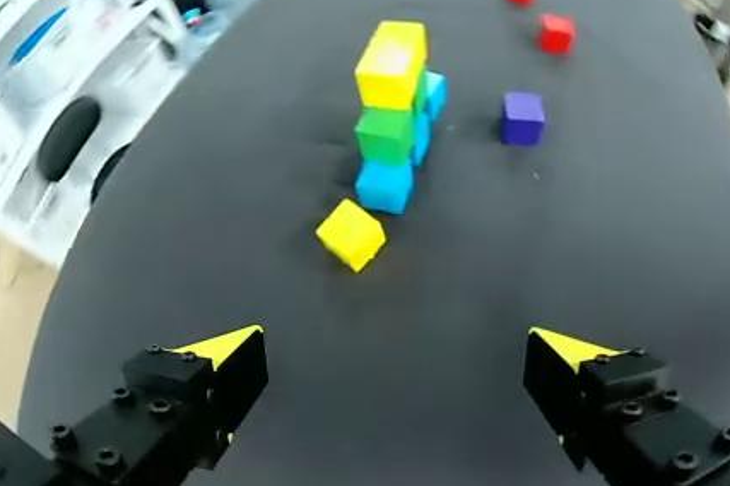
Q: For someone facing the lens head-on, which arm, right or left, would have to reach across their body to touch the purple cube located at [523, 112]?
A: right
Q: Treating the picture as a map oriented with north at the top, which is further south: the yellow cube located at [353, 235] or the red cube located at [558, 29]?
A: the yellow cube
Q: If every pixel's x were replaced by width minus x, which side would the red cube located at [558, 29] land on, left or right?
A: left
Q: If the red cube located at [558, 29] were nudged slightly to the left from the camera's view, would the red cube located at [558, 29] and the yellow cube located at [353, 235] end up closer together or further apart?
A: closer together
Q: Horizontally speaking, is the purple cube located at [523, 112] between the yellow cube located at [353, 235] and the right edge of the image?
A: yes
